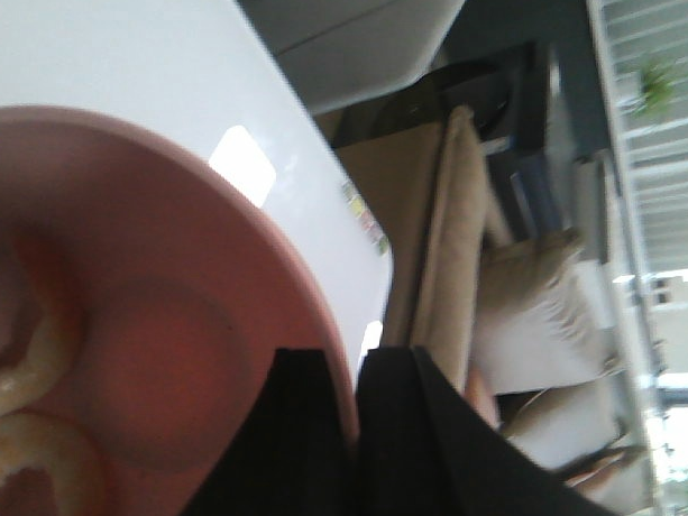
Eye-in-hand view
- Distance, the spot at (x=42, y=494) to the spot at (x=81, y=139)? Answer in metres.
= 0.094
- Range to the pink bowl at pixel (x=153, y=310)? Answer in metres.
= 0.157
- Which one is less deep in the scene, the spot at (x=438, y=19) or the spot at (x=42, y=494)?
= spot at (x=42, y=494)
